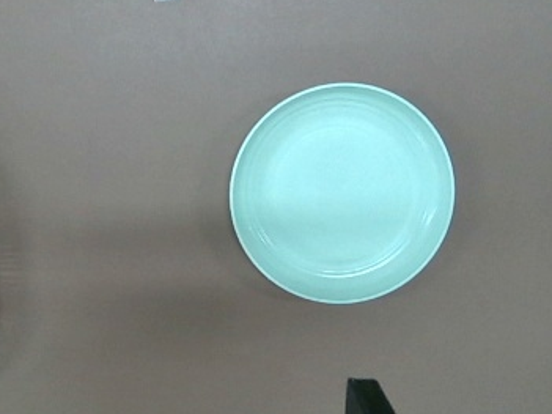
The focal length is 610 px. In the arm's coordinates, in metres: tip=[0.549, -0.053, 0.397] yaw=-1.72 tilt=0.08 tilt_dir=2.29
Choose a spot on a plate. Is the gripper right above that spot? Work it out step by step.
Plate: at (343, 192)
Going straight down, the gripper lands at: (216, 164)
Error right in the image ≈ 0.115 m
Error up in the image ≈ -0.026 m
Image right, in the arm's axes = (cos(yaw), sin(yaw)) = (cos(-1.72), sin(-1.72)) = (-0.149, -0.989)
Image up, in the arm's axes = (-sin(yaw), cos(yaw)) = (0.989, -0.149)
Move = error right × image right + error up × image up = 0.115 × (-0.149, -0.989) + (-0.026) × (0.989, -0.149) = (-0.043, -0.110) m
Target = tip + move = (0.549, -0.053) + (-0.043, -0.110) = (0.506, -0.163) m
Length of the move = √((-0.043)² + (-0.110)²) = 0.118 m
Lined up (within 0.02 m)? 0.118 ≥ 0.02, so no
